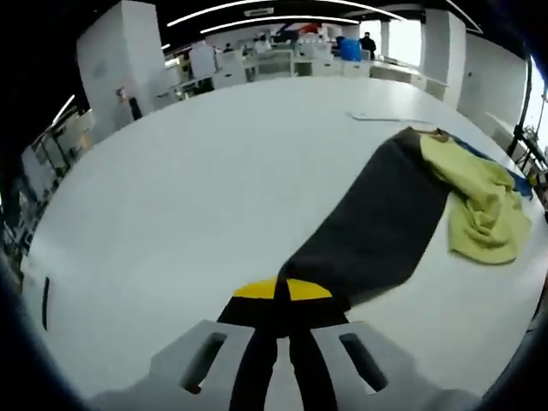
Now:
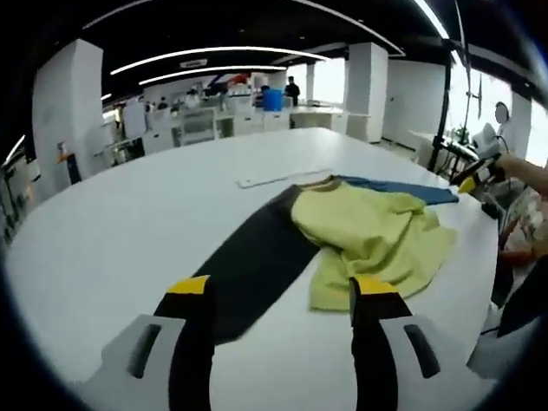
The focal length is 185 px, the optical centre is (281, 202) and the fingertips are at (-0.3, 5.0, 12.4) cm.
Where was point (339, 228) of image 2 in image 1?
[465, 177]
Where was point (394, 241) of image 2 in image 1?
[498, 206]
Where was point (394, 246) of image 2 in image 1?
[499, 211]
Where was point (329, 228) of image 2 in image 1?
[457, 174]
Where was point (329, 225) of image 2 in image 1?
[457, 172]
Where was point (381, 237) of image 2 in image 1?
[496, 195]
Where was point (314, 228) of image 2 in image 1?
[445, 170]
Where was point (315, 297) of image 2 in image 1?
[453, 238]
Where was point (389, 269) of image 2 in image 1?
[496, 231]
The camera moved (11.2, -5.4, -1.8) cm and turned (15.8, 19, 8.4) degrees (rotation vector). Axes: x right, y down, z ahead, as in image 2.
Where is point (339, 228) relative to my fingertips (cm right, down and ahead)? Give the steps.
In image 1: (465, 177)
Lens distortion: too large to triangulate
Depth: about 29.9 cm
Right of the camera: about 9.7 cm
Down from the camera: about 4.4 cm
Offset = (right, down, depth) - fingertips = (9.7, 4.4, 29.9) - (-0.3, 5.0, 12.4) = (10.0, -0.6, 17.5) cm
Between the fingers? no
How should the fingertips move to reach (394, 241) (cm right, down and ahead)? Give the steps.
In image 1: (498, 206)
Lens distortion: too large to triangulate
Depth: about 25.8 cm
Right of the camera: about 18.5 cm
Down from the camera: about 6.4 cm
Offset = (right, down, depth) - fingertips = (18.5, 6.4, 25.8) - (-0.3, 5.0, 12.4) = (18.8, 1.4, 13.4) cm
Between the fingers? no
